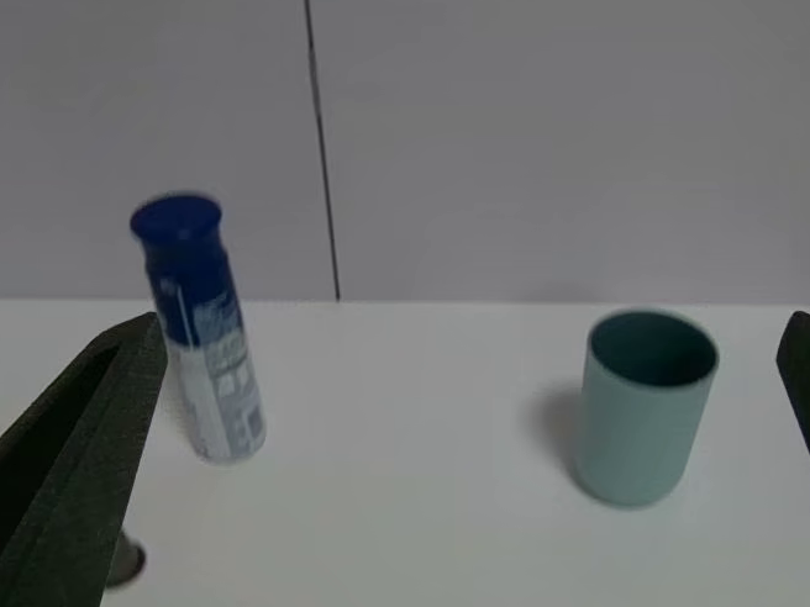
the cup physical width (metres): 0.06
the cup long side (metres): 0.12
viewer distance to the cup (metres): 0.42
